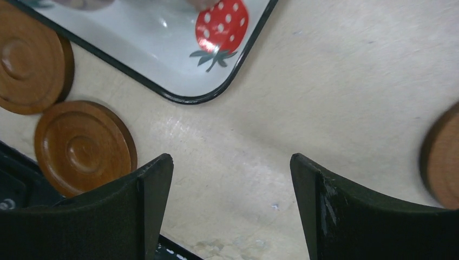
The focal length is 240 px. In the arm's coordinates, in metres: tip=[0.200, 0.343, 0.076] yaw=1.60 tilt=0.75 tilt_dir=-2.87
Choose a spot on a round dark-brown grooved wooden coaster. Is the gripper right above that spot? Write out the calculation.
Round dark-brown grooved wooden coaster: at (85, 146)
Spot straight below the gripper: (247, 138)
Offset right in the image: about -0.163 m
Offset up in the image: about -0.012 m
Image right, in the arm's axes = (cos(yaw), sin(yaw)) = (cos(1.60), sin(1.60)) = (-0.029, 1.000)
Image up, in the arm's axes = (-sin(yaw), cos(yaw)) = (-1.000, -0.029)
Move = offset right * image right + offset up * image up = -0.163 * (-0.029, 1.000) + (-0.012) * (-1.000, -0.029) = (0.017, -0.163) m
Target = tip + move = (0.200, 0.343) + (0.017, -0.163) = (0.217, 0.180) m
Distance to move = sqrt(0.017^2 + (-0.163)^2) = 0.164 m
Lined up (within 0.02 m)? 0.164 >= 0.02, so no
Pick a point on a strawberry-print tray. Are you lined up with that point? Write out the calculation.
Strawberry-print tray: at (177, 47)
Spot straight below the gripper: (247, 138)
Offset right in the image: about -0.059 m
Offset up in the image: about 0.079 m
Image right, in the arm's axes = (cos(yaw), sin(yaw)) = (cos(1.60), sin(1.60)) = (-0.029, 1.000)
Image up, in the arm's axes = (-sin(yaw), cos(yaw)) = (-1.000, -0.029)
Move = offset right * image right + offset up * image up = -0.059 * (-0.029, 1.000) + 0.079 * (-1.000, -0.029) = (-0.077, -0.061) m
Target = tip + move = (0.200, 0.343) + (-0.077, -0.061) = (0.123, 0.282) m
Distance to move = sqrt((-0.077)^2 + (-0.061)^2) = 0.098 m
Lined up (within 0.02 m)? 0.098 >= 0.02, so no
